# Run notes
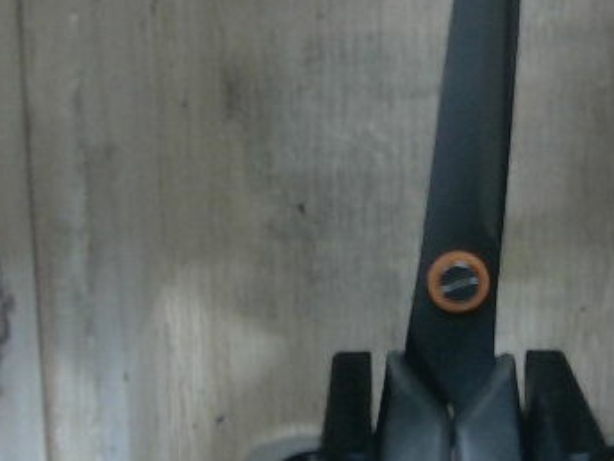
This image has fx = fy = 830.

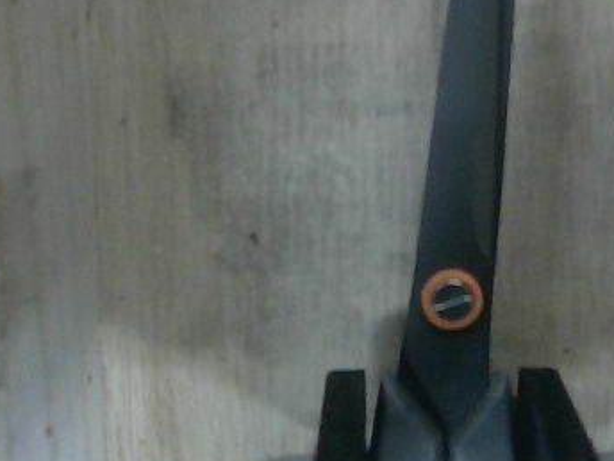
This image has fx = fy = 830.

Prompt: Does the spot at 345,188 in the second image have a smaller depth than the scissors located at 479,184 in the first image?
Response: no

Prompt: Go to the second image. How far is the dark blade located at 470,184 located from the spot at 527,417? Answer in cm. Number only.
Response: 4.1

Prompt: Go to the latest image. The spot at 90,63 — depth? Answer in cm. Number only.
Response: 14.9

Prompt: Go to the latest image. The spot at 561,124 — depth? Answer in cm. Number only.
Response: 14.5

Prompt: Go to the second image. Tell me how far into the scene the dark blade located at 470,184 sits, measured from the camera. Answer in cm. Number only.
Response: 13.3

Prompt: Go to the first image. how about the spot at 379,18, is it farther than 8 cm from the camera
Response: yes

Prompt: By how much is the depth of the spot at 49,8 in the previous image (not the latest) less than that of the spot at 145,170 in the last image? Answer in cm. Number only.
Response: 2.1

